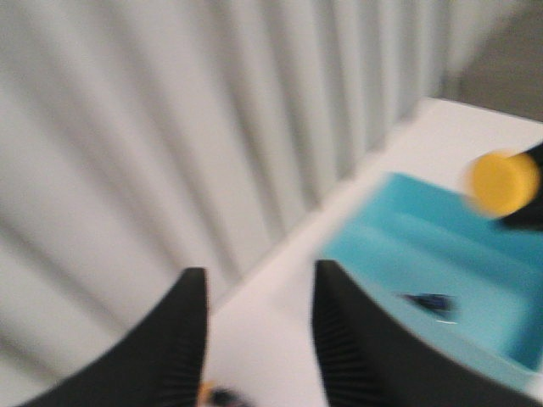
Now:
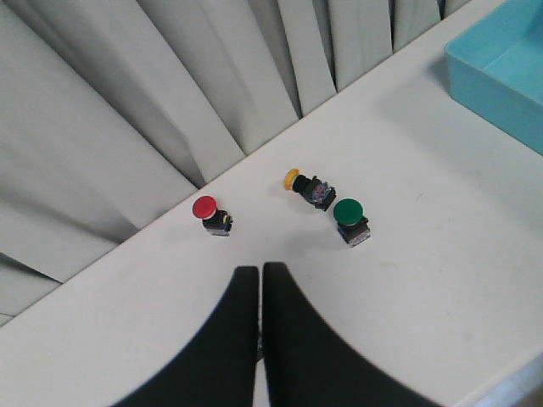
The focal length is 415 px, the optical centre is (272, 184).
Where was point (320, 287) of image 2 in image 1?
out of view
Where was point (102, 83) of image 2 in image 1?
out of view
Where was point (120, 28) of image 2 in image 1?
[1, 285]
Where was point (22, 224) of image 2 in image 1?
out of view
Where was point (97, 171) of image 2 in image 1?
out of view
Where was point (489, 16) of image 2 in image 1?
[352, 222]
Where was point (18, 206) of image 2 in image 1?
out of view
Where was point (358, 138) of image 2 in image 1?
[258, 337]
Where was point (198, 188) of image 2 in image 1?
out of view
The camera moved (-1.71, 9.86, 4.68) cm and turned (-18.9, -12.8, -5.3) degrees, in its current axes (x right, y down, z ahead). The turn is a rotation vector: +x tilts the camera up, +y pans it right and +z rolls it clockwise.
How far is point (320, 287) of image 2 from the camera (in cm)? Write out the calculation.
In image 1: out of view, so can't triangulate
Depth by eye ≈ 58.4 cm
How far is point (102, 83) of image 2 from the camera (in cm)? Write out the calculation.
In image 1: out of view, so can't triangulate
Depth by eye ≈ 54.1 cm
